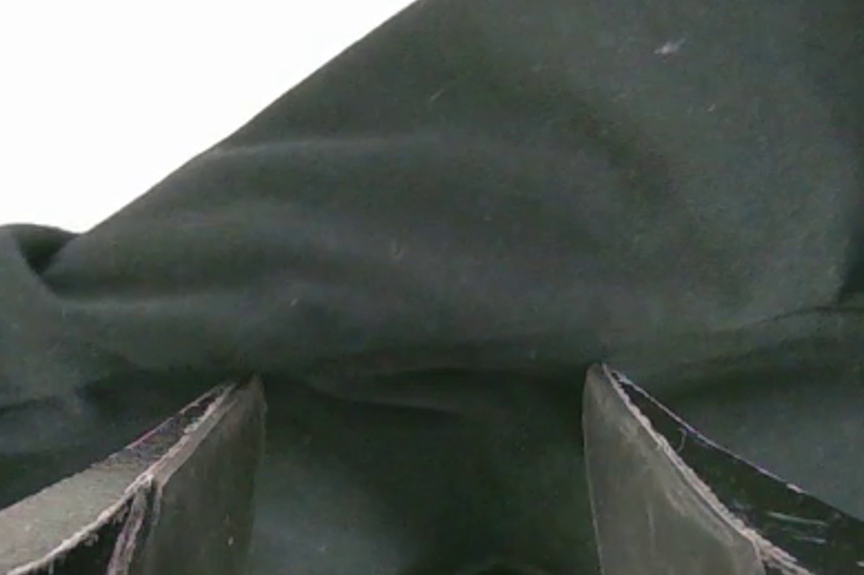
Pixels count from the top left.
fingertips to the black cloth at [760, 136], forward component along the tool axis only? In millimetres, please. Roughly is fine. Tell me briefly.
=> Roughly 15 millimeters.
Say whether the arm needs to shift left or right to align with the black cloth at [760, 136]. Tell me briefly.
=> Hmm, right.
